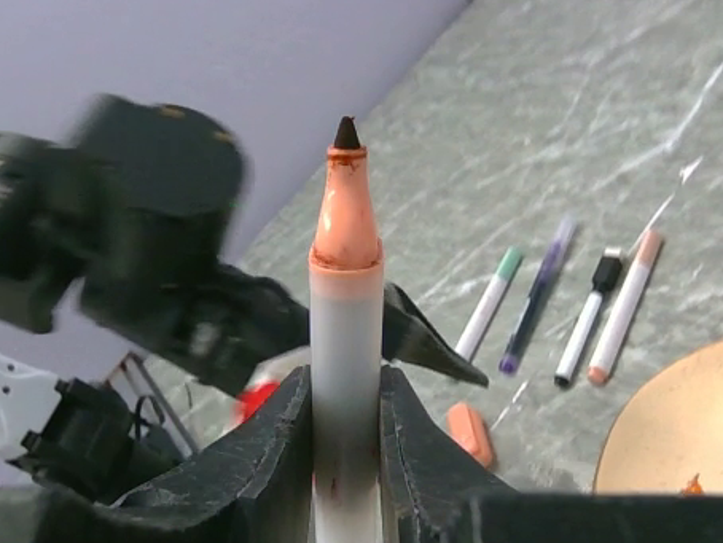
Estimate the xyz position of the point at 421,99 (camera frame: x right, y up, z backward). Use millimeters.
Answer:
(78, 222, -822)

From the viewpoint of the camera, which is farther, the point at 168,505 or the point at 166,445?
the point at 166,445

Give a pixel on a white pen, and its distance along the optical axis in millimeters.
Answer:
(346, 269), 113 millimeters

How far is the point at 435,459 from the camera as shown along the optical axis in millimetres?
88

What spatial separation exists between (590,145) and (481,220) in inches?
4.49

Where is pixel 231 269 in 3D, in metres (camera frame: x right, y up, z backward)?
(-0.061, 0.000, -0.297)

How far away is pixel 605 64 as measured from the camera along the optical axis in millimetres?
624

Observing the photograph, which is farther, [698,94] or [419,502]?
[698,94]

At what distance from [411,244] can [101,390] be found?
311 mm

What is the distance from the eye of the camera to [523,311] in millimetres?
458

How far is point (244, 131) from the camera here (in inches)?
32.93

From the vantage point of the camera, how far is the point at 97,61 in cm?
73.3

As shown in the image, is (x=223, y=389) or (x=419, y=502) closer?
(x=419, y=502)

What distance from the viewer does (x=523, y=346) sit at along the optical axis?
1.467 ft

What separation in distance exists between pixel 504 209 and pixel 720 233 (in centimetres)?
19.2

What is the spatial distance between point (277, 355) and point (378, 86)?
0.71 metres

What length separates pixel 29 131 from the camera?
0.71 metres

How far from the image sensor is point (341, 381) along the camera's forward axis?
0.12 metres
